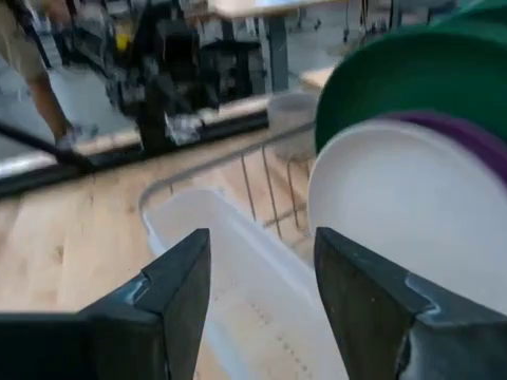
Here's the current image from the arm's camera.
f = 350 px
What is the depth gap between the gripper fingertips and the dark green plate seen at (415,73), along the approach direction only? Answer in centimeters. It's 16.5 cm.
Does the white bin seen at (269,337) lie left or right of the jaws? Looks like right.
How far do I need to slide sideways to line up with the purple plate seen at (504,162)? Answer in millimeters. From here, 142 mm right.
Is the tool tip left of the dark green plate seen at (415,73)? Yes
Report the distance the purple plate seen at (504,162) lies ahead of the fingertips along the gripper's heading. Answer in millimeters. Something like 89 mm.
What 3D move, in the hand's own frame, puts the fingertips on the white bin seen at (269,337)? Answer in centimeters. Move the gripper 2.6 cm right, 19.4 cm down and 16.5 cm forward.
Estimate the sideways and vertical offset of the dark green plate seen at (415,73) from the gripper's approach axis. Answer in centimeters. It's 12.1 cm right and 4.8 cm up.
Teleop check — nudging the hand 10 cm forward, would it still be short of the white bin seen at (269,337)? Yes
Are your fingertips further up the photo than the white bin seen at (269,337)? Yes.
